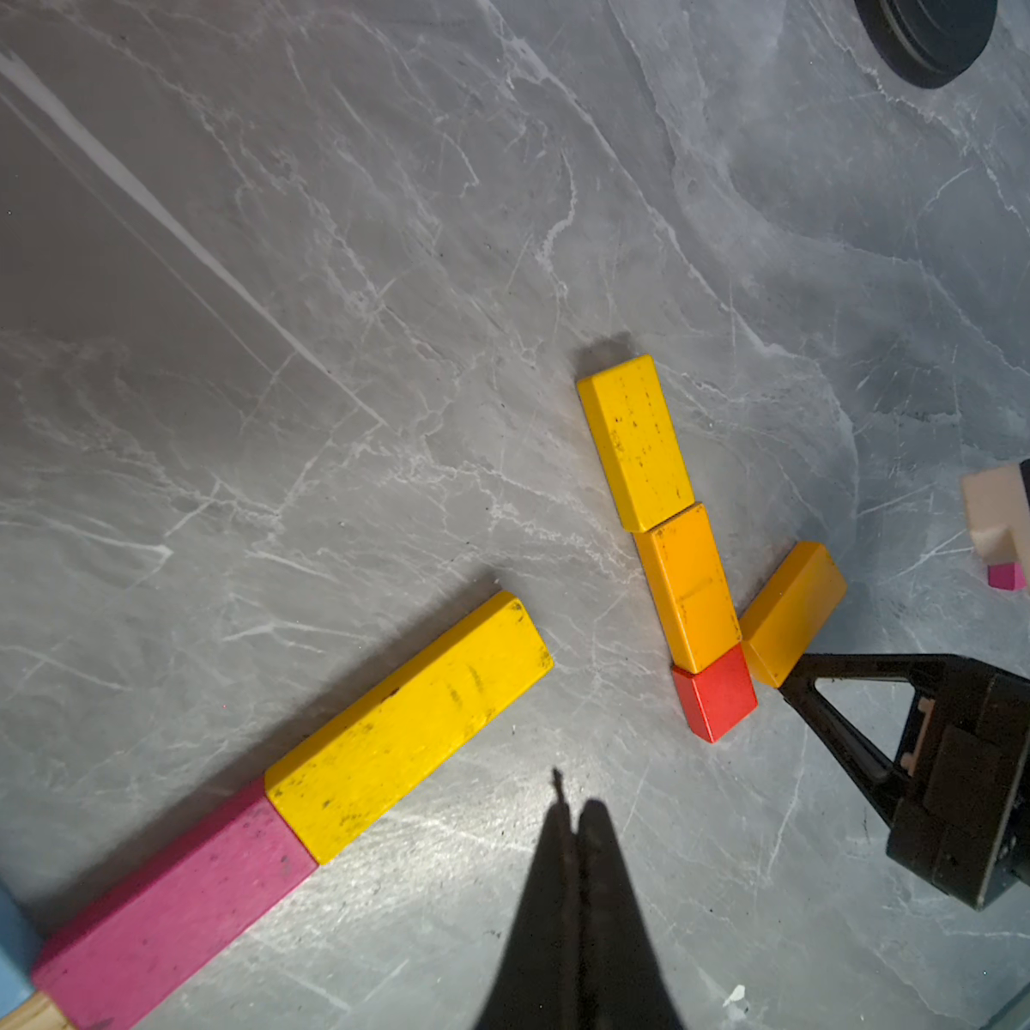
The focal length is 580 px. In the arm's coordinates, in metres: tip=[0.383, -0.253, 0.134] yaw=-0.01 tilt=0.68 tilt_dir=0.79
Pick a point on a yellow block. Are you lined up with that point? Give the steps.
Yellow block: pixel (378, 748)
Going straight down, the gripper lands at: (425, 674)
Error right in the picture ~ -0.014 m
Error up in the picture ~ -0.020 m
Picture right, in the arm's axes = (cos(yaw), sin(yaw)) = (cos(-0.01), sin(-0.01)) = (1.000, -0.010)
Picture up, in the arm's axes = (-sin(yaw), cos(yaw)) = (0.010, 1.000)
Move = error right * picture right + error up * picture up = -0.014 * (1.000, -0.010) + (-0.020) * (0.010, 1.000) = (-0.014, -0.020) m
Target = tip + move = (0.383, -0.253) + (-0.014, -0.020) = (0.369, -0.273) m
Distance to move = sqrt((-0.014)**2 + (-0.020)**2) = 0.024 m
Lined up (within 0.02 m)? 0.024 >= 0.02, so no
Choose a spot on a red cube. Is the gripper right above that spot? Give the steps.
Red cube: pixel (716, 695)
Going straight down, the gripper lands at: (425, 674)
Error right in the picture ~ 0.122 m
Error up in the picture ~ -0.025 m
Picture right, in the arm's axes = (cos(yaw), sin(yaw)) = (cos(-0.01), sin(-0.01)) = (1.000, -0.010)
Picture up, in the arm's axes = (-sin(yaw), cos(yaw)) = (0.010, 1.000)
Move = error right * picture right + error up * picture up = 0.122 * (1.000, -0.010) + (-0.025) * (0.010, 1.000) = (0.122, -0.026) m
Target = tip + move = (0.383, -0.253) + (0.122, -0.026) = (0.505, -0.279) m
Distance to move = sqrt(0.122**2 + (-0.026)**2) = 0.125 m
Lined up (within 0.02 m)? 0.125 >= 0.02, so no
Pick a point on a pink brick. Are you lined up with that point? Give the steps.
Pink brick: pixel (161, 924)
Going straight down, the gripper lands at: (425, 674)
Error right in the picture ~ -0.069 m
Error up in the picture ~ -0.055 m
Picture right, in the arm's axes = (cos(yaw), sin(yaw)) = (cos(-0.01), sin(-0.01)) = (1.000, -0.010)
Picture up, in the arm's axes = (-sin(yaw), cos(yaw)) = (0.010, 1.000)
Move = error right * picture right + error up * picture up = -0.069 * (1.000, -0.010) + (-0.055) * (0.010, 1.000) = (-0.070, -0.054) m
Target = tip + move = (0.383, -0.253) + (-0.070, -0.054) = (0.313, -0.307) m
Distance to move = sqrt((-0.070)**2 + (-0.054)**2) = 0.088 m
Lined up (within 0.02 m)? 0.088 >= 0.02, so no
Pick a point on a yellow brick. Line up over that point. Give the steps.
Yellow brick: pixel (796, 602)
Going straight down, the gripper lands at: (425, 674)
Error right in the picture ~ 0.171 m
Error up in the picture ~ 0.009 m
Picture right, in the arm's axes = (cos(yaw), sin(yaw)) = (cos(-0.01), sin(-0.01)) = (1.000, -0.010)
Picture up, in the arm's axes = (-sin(yaw), cos(yaw)) = (0.010, 1.000)
Move = error right * picture right + error up * picture up = 0.171 * (1.000, -0.010) + 0.009 * (0.010, 1.000) = (0.171, 0.007) m
Target = tip + move = (0.383, -0.253) + (0.171, 0.007) = (0.554, -0.246) m
Distance to move = sqrt(0.171**2 + 0.007**2) = 0.171 m
Already lined up (within 0.02 m)? 0.171 >= 0.02, so no
